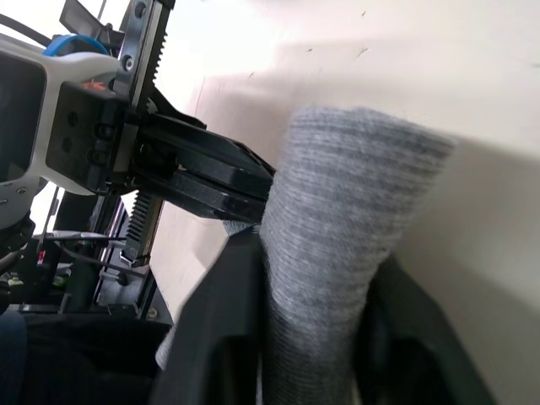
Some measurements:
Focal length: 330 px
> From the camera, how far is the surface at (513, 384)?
I'd say 7 cm.
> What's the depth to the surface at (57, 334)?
The depth is 81 cm.
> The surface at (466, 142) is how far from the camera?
I'd say 9 cm.
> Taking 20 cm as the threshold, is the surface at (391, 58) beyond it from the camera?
No
